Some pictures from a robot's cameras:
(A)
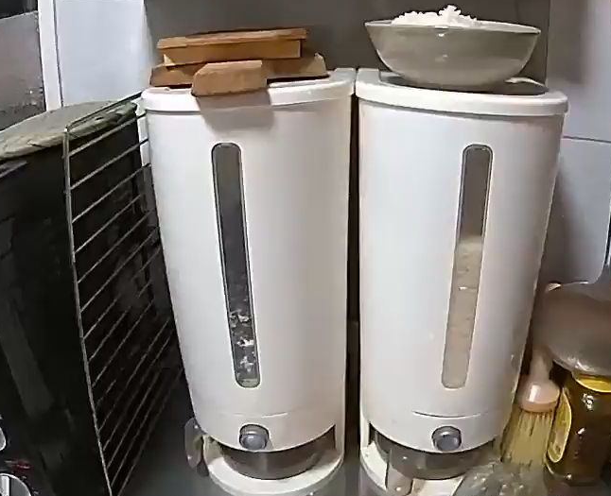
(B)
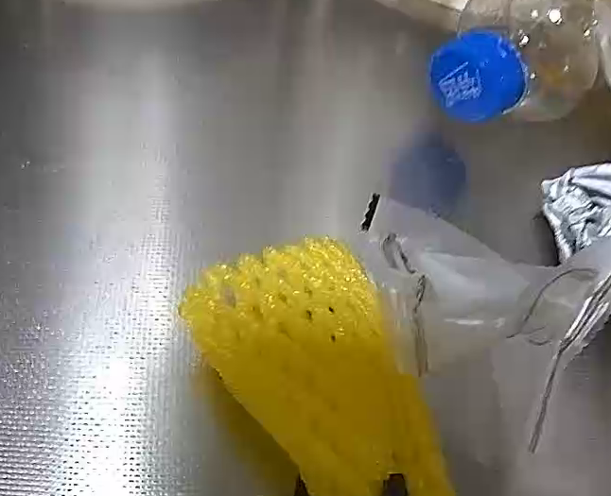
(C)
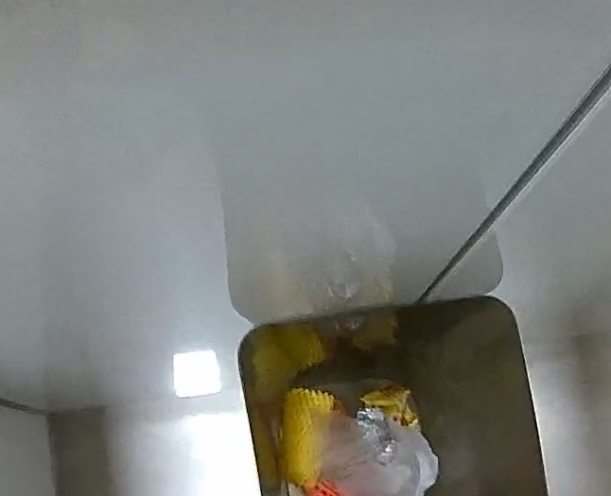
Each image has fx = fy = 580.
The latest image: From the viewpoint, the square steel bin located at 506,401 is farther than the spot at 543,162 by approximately 18.3 cm.
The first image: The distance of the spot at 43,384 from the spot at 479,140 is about 37.5 cm.
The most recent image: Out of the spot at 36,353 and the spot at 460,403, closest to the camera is the spot at 36,353.
